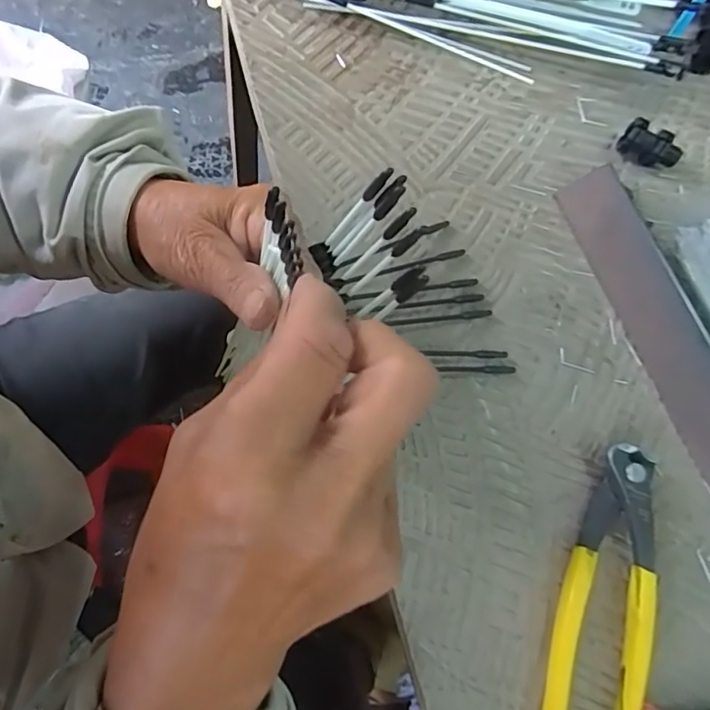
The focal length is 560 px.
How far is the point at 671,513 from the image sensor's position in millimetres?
332

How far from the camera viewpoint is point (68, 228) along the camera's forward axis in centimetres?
25.0

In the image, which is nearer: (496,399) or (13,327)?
(496,399)

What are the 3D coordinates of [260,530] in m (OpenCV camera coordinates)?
(-0.022, 0.041, 0.128)

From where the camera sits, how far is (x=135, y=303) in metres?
0.503

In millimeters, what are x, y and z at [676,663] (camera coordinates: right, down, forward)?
(164, 159, 305)

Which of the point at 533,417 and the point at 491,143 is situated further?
the point at 491,143

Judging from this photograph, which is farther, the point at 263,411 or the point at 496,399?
the point at 496,399

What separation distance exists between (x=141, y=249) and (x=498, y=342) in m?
0.207

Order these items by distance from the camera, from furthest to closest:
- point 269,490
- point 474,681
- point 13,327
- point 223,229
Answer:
point 13,327, point 474,681, point 223,229, point 269,490

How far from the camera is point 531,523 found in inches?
12.27

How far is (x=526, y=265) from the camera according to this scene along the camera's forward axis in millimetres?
361

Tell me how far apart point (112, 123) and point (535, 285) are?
0.842 ft

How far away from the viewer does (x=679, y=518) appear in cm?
33.2

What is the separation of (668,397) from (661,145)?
6.54 inches

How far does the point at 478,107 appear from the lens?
39.4 centimetres

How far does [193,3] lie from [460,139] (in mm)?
1392

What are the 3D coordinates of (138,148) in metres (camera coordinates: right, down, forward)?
(-0.107, -0.101, 0.265)

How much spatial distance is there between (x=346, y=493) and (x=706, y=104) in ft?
1.473

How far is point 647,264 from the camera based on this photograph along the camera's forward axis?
0.357 metres

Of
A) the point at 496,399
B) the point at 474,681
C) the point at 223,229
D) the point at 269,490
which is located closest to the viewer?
the point at 269,490

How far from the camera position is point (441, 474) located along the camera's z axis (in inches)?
12.21

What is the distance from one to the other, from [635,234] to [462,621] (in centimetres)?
25.2
